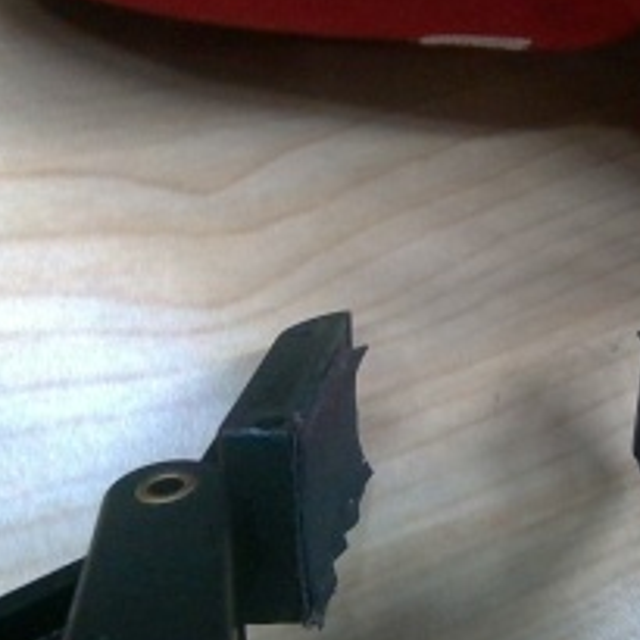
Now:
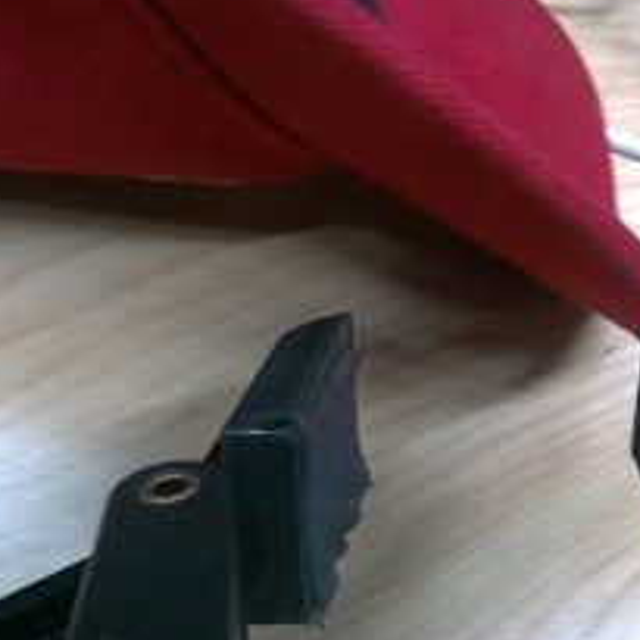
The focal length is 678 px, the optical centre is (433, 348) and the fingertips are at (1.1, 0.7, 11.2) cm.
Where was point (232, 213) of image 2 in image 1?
[482, 102]
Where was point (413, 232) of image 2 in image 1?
out of view
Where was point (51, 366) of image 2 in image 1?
[306, 255]
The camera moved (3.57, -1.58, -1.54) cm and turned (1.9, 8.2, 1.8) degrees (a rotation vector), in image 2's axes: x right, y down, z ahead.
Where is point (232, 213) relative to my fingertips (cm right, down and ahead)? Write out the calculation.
In image 1: (482, 102)
Lens distortion: small
Corrected for the turn = (482, 102) rotated by (-1.9, -8.2, -1.8) degrees = (377, 127)
Disparity in x = 377 - 232 = 145 px
Pixels from centre = 377 - 433 = -56 px
Depth = (focal length * move right - pixels from centre * move ahead) / disparity = (678 * 3.57 - (-56) * (-1.54)) / 145 = (2420.46 - 86.24) / 145 = 2334.22 / 145 = 16.1 cm
Right of the camera = (x - centre x) * depth / focal length = (232 - 433) * 16.1 / 678 = -4.8 cm
Down from the camera = (y - centre y) * depth / focal length = (213 - 348) * 16.1 / 678 = -3.2 cm
Offset = (right, down, depth) - fingertips = (-4.8, -3.2, 16.1) - (1.1, 0.7, 11.2) = (-5.9, -3.9, 4.9) cm
Would closing now pinch that exact spot? no
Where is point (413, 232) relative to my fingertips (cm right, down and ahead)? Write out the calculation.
In image 1: out of view, so can't triangulate
Depth by eye ≈ 17.6 cm
Right of the camera = (x - centre x) * depth / focal length = (413 - 433) * 17.6 / 678 = -0.5 cm
Down from the camera = (y - centre y) * depth / focal length = (232 - 348) * 17.6 / 678 = -3.0 cm
Offset = (right, down, depth) - fingertips = (-0.5, -3.0, 17.6) - (1.1, 0.7, 11.2) = (-1.6, -3.7, 6.4) cm
Would closing now pinch that exact spot? no
